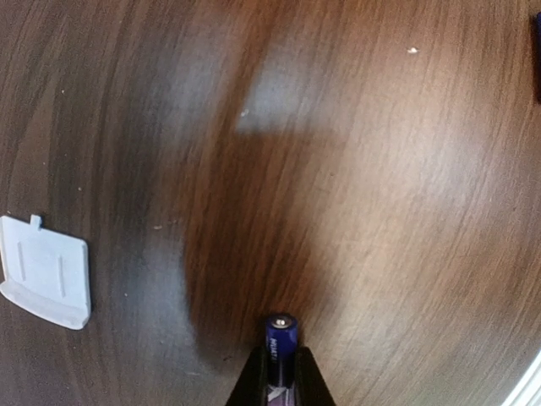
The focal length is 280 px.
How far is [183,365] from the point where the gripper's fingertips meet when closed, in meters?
0.04

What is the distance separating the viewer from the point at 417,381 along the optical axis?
4.10 inches

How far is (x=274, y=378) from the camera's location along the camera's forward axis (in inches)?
3.45

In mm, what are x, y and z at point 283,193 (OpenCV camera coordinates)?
(2, -5, 83)

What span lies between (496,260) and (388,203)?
0.196 ft

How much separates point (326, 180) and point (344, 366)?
0.240 feet

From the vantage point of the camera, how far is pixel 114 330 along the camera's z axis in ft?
0.30

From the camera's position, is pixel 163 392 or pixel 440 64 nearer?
pixel 440 64

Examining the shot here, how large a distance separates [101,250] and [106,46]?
0.225 ft

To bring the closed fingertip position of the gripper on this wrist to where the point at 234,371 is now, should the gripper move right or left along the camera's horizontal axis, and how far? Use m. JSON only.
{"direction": "left", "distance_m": 0.018}

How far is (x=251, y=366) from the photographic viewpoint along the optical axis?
77 mm

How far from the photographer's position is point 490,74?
0.249ft

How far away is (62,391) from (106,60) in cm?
16.0

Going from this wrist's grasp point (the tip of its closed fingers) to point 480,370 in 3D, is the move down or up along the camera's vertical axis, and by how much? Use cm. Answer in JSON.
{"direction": "down", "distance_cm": 3.1}

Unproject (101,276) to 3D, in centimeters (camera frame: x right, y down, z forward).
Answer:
(-6.3, 2.3, 8.7)

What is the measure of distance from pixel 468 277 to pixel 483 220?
2.3 cm

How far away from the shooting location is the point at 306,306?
92mm

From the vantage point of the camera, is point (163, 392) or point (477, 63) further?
point (163, 392)

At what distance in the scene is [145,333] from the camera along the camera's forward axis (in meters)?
0.09

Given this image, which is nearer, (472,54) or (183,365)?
(472,54)

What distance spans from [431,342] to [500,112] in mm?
95

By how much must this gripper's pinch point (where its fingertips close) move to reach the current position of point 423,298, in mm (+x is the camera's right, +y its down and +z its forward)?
(53, -21, 0)

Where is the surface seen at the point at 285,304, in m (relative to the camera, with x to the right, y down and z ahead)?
(0.002, 0.031, 0.091)

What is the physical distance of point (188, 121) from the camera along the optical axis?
0.253 feet

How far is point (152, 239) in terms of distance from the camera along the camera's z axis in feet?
0.28
